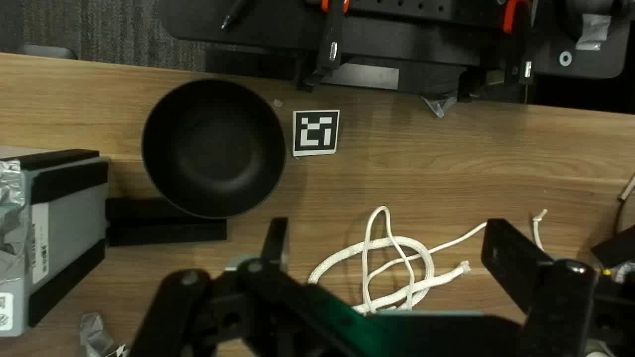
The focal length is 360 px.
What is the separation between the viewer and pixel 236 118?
1.680 feet

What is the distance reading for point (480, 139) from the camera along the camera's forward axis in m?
0.591

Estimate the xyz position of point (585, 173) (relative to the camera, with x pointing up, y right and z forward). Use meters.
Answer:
(0.013, 0.463, 0.635)

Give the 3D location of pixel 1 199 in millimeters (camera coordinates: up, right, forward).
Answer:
(-14, -244, 280)

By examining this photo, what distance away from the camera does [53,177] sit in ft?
1.077

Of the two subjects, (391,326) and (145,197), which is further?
(145,197)

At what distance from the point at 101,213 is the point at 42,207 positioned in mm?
159

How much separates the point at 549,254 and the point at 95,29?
4.496 feet

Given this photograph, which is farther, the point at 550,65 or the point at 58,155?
the point at 550,65

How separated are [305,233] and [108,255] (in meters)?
0.278

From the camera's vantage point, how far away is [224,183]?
0.520m

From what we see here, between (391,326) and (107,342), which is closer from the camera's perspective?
(391,326)

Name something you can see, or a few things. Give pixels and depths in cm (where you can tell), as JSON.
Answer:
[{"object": "table", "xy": [446, 163], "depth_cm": 58.5}, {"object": "strings", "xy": [381, 242]}, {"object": "pan", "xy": [214, 149], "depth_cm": 51.2}]

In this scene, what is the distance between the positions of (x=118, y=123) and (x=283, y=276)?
0.473 m

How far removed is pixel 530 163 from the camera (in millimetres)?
613

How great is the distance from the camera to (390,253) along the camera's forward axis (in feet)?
1.920

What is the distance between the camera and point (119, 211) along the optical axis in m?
0.495

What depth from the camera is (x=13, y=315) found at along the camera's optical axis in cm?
29.3
